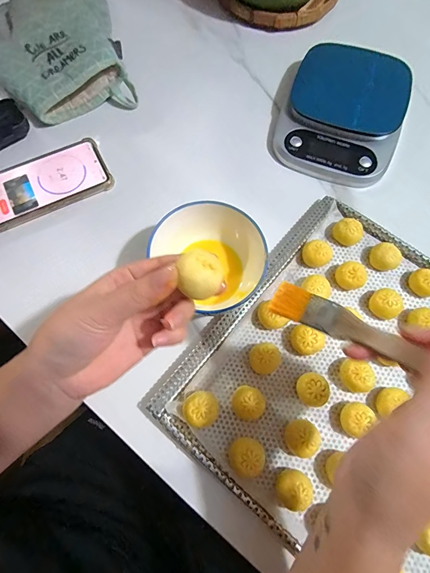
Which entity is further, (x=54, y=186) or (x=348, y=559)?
(x=54, y=186)

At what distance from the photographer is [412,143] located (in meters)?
0.424

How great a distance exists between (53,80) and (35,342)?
0.367 metres

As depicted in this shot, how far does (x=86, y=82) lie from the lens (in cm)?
40.6

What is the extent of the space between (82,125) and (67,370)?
363mm

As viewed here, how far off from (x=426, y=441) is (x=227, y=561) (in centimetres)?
32.9

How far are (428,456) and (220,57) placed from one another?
524 mm

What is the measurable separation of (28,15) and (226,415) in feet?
1.826

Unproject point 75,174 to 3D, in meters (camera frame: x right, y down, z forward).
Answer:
(-0.169, -0.135, 0.389)

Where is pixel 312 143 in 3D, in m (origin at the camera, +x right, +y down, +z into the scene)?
(0.122, -0.180, 0.405)

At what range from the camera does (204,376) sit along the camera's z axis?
0.318 metres

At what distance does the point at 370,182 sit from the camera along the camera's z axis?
1.302 feet

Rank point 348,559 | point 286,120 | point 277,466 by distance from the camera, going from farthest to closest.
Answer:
point 286,120 > point 277,466 > point 348,559

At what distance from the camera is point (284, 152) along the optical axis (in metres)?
0.407

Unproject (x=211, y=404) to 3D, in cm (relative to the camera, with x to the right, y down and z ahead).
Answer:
(-0.3, 10.7, 29.1)

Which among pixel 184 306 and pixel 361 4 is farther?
pixel 361 4

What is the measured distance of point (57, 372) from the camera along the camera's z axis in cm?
20.8

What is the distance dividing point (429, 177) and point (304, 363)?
29.4 cm

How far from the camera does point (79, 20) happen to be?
0.426 meters

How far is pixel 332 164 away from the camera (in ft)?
1.309

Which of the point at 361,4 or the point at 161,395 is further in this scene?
the point at 361,4

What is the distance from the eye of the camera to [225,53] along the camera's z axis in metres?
0.473

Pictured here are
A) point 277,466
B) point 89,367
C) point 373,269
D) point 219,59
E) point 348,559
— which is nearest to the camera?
point 348,559
